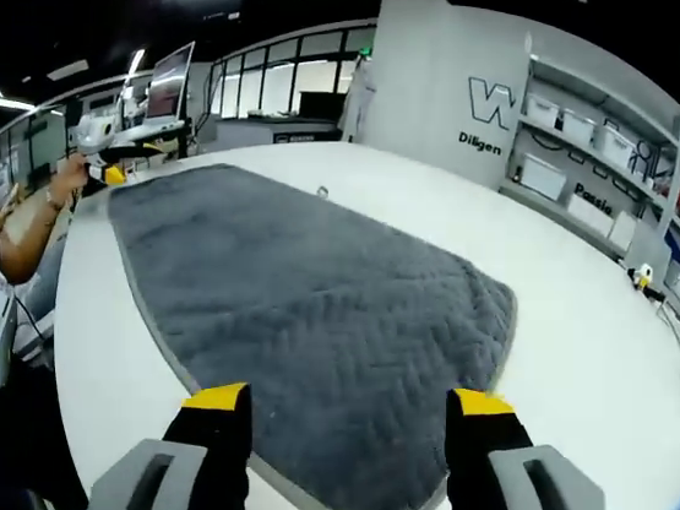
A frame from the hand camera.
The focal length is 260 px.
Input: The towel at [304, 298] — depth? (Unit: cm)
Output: Estimated at 22.7 cm.
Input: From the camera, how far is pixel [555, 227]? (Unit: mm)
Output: I'd say 679 mm.
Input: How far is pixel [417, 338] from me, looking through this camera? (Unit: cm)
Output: 19.9 cm or so.
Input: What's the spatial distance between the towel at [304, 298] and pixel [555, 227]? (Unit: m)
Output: Approximately 0.923 m.
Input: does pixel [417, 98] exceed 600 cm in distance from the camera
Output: No.
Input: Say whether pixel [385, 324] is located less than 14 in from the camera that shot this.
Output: Yes.
